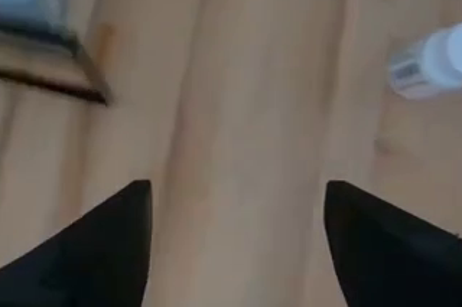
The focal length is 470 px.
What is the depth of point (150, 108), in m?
0.42
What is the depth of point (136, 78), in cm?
42.0
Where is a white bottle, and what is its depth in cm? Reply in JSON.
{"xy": [455, 56], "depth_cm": 34.8}
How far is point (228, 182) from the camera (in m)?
0.42
